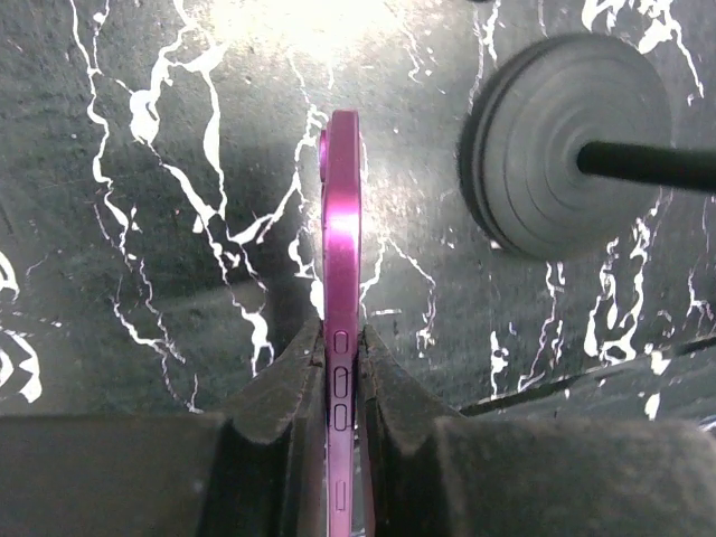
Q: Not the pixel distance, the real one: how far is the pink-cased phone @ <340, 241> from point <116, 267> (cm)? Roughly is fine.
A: 15 centimetres
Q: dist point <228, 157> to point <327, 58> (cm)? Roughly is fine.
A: 6 centimetres
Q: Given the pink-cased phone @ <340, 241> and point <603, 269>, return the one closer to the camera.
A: the pink-cased phone @ <340, 241>
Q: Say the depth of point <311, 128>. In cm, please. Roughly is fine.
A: 21 centimetres
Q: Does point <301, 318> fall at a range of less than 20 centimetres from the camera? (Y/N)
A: N
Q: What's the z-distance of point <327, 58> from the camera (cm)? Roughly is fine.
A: 21 centimetres
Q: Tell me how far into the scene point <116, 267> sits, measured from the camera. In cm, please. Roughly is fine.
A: 21 centimetres
